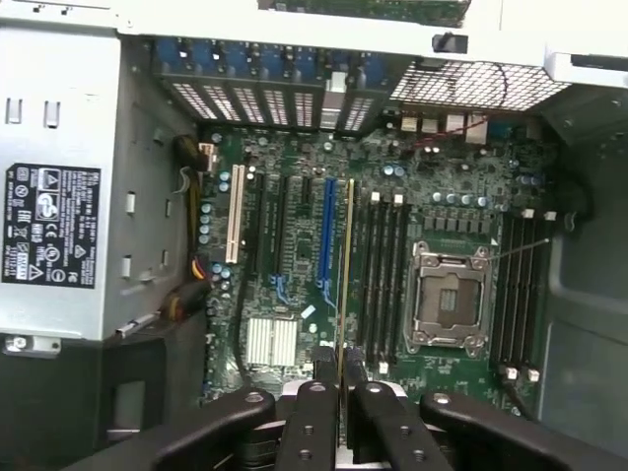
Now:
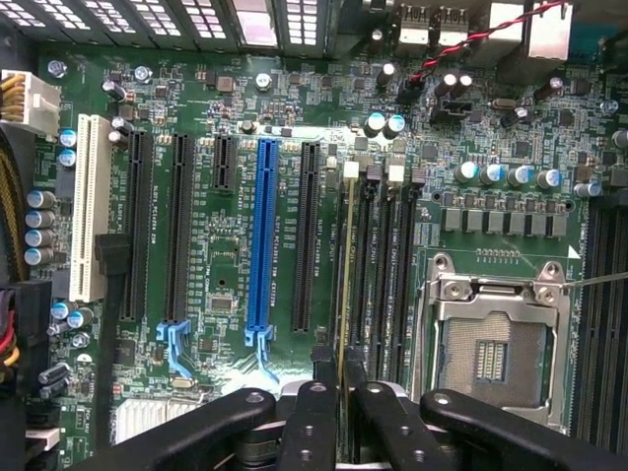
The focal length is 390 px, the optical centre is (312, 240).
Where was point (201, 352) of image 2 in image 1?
[290, 293]
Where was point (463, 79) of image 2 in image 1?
[434, 149]
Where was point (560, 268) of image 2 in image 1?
[487, 250]
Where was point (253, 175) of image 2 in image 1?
[322, 197]
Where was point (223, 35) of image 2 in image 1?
[310, 124]
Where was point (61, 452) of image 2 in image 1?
[212, 347]
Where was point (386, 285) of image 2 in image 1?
[392, 258]
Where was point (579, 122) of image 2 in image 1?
[498, 171]
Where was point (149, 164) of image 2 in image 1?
[265, 190]
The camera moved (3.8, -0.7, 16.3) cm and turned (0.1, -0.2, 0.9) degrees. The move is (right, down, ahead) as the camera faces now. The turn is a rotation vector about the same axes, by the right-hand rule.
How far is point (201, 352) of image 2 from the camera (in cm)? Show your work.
Same point in image 1: (290, 293)
Lens distortion: small
Without the rotation = (290, 293) rotated by (-0.1, 0.2, -0.9) degrees = (292, 294)
Shift in x = 292 - 201 = 91 px
Pixels from centre = 292 - 312 = -20 px
Depth = (focal length * move right - pixels from centre * move ahead) / shift = (390 * 3.8 - (-20) * 16.3) / 91 = (1482 - (-326)) / 91 = 1808 / 91 = 19.9 cm
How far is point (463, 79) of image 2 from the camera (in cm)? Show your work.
Same point in image 1: (434, 149)
Lens distortion: small
Without the rotation = (434, 149) rotated by (-0.1, 0.2, -0.9) degrees = (434, 148)
Shift in y = 148 - 79 = 69 px
Pixels from centre = 148 - 240 = -92 px
Depth = (focal length * move down - pixels from centre * move ahead) / shift = (390 * (-0.7) - (-92) * 16.3) / 69 = (-273 - (-1499.6)) / 69 = 1226.6 / 69 = 17.8 cm
